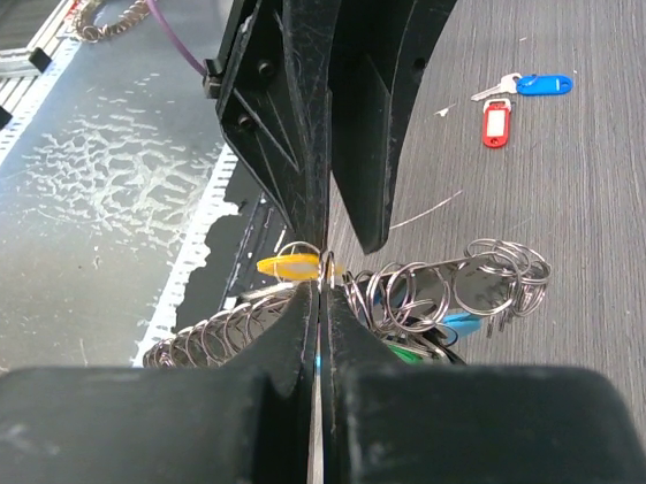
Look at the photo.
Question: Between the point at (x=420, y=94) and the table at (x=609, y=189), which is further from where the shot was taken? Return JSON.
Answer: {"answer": "point at (x=420, y=94)"}

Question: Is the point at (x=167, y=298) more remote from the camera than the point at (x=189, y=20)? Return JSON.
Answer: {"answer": false}

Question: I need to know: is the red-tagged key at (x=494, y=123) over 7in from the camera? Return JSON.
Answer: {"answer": true}

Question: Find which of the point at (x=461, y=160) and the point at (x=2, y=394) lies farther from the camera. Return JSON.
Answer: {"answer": "point at (x=461, y=160)"}

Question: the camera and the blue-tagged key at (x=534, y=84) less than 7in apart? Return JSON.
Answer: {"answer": false}

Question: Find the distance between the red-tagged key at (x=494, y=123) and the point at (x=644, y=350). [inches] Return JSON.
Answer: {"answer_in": 8.8}

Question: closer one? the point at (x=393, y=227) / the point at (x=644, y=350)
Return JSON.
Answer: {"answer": "point at (x=644, y=350)"}

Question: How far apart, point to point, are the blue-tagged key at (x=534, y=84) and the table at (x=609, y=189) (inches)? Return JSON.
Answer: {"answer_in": 5.1}

